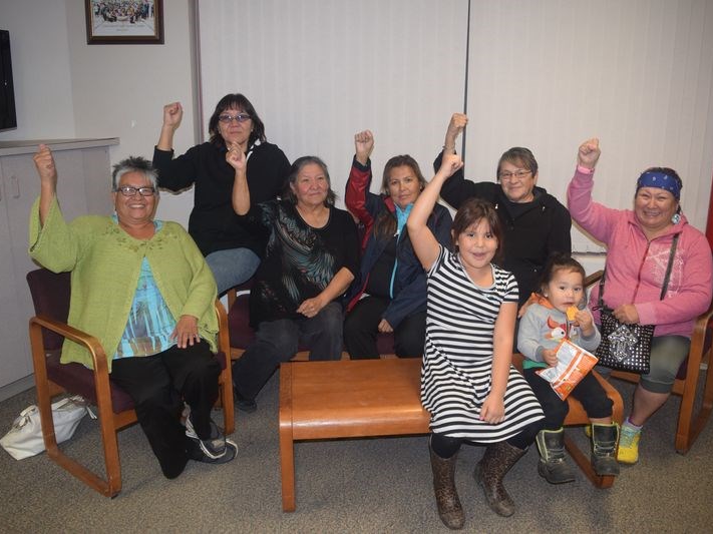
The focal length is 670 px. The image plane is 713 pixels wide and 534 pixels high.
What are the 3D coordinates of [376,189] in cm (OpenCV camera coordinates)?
(12, -45, 392)

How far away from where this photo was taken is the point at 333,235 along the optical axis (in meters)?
3.19

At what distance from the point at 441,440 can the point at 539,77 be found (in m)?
2.24

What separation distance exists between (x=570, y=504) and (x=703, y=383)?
1.49 m

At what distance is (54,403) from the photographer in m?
3.00

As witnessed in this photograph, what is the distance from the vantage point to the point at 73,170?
3.67 meters

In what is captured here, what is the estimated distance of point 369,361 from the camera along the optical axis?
113 inches

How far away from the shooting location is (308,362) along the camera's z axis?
2.87 m

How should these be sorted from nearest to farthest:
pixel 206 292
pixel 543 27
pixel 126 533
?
1. pixel 126 533
2. pixel 206 292
3. pixel 543 27

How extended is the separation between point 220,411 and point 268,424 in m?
0.29

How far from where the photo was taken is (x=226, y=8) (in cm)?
370

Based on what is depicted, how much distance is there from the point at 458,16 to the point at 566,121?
32.9 inches

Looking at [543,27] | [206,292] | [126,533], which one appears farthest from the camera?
[543,27]

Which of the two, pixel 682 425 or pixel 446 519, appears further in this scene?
pixel 682 425

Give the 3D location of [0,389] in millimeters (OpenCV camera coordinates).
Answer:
(-1769, 608, 3341)

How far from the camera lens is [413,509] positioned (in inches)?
98.8

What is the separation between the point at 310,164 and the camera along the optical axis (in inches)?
124

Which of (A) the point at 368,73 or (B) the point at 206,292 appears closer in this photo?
(B) the point at 206,292

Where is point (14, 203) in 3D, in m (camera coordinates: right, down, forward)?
(-1.67, -0.31, 3.29)

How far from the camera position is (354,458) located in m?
2.87

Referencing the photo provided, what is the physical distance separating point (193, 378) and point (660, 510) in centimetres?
184

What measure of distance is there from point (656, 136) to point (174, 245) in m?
2.69

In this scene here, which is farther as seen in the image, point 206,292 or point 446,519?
point 206,292
